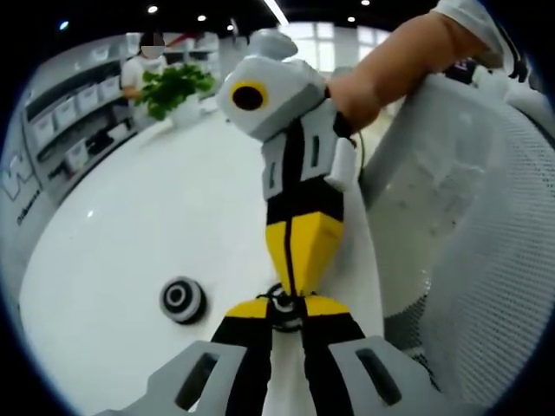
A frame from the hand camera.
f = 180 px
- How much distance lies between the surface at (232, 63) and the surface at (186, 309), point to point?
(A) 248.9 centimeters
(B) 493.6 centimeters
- (B)
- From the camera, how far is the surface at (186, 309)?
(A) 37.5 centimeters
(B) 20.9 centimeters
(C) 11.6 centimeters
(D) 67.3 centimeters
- (C)
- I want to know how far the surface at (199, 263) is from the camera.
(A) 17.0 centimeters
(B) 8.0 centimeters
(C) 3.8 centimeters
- (A)
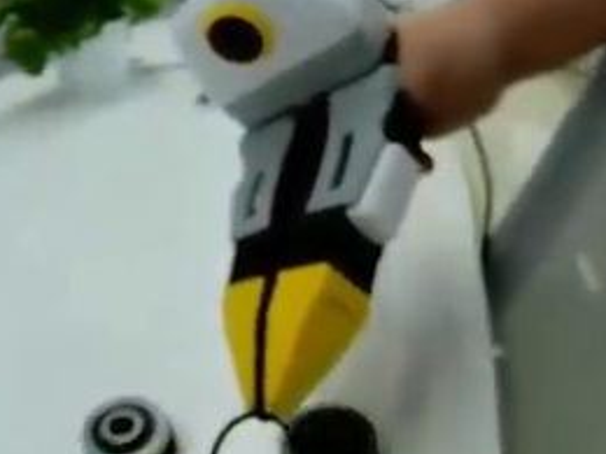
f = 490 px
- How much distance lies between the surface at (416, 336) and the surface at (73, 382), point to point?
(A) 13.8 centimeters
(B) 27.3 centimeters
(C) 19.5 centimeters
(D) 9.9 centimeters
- (C)
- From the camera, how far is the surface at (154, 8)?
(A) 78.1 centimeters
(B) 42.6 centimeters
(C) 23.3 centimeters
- (A)
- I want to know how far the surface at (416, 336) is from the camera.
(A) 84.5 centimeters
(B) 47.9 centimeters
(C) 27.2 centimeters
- (C)
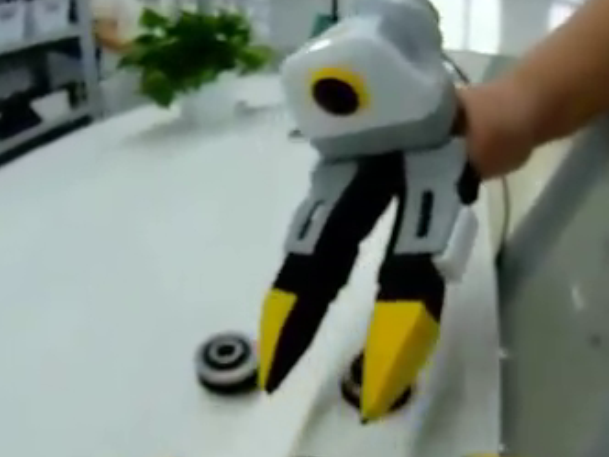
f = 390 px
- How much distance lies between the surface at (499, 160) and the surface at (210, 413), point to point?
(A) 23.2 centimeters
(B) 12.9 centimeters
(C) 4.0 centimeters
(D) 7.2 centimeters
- (A)
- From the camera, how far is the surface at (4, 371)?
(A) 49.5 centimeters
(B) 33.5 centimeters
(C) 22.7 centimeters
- (C)
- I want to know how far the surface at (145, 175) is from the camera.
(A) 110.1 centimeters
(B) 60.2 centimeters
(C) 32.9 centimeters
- (B)
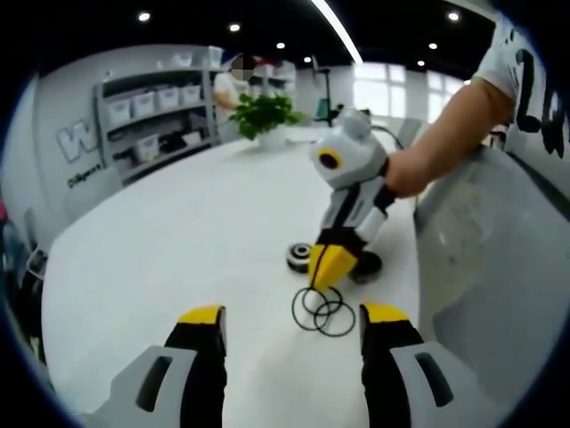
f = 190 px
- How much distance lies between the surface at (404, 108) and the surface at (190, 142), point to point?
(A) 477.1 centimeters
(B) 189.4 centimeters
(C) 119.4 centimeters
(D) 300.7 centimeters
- (A)
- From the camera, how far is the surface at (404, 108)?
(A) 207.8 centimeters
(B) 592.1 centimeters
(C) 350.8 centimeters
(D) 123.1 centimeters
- (C)
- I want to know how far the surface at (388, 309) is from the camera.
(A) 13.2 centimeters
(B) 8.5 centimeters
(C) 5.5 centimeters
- (B)
